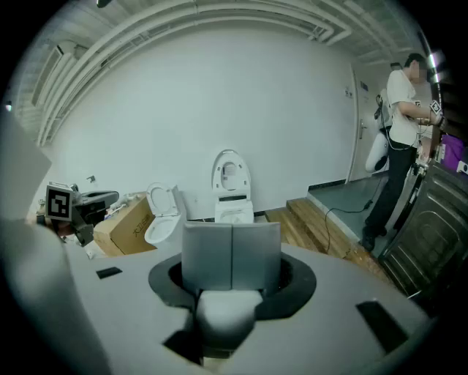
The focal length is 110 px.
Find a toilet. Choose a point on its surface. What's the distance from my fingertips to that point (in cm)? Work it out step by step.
Where the fingertips would meet: at (227, 237), depth ≈ 10.7 cm
Toilet: at (232, 209), depth ≈ 118.9 cm
Ahead = object depth - fingertip depth = 118.9 - 10.7 = 108.2 cm
Right of the fingertips ≈ -1.4 cm
Down from the fingertips ≈ 20.2 cm
Distance = sqrt(ahead^2 + right^2 + down^2) = sqrt(108.2^2 + (-1.4)^2 + 20.2^2) = 110.1 cm
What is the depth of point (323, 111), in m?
1.045
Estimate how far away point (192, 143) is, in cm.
115.4
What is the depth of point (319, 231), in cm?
96.6
